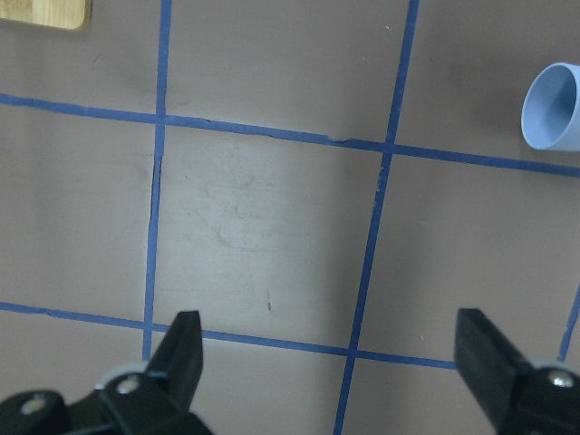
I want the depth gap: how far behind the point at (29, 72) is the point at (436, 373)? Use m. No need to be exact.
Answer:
0.07 m
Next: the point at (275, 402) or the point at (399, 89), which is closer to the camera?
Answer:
the point at (399, 89)
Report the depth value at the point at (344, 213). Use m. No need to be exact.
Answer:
0.46 m
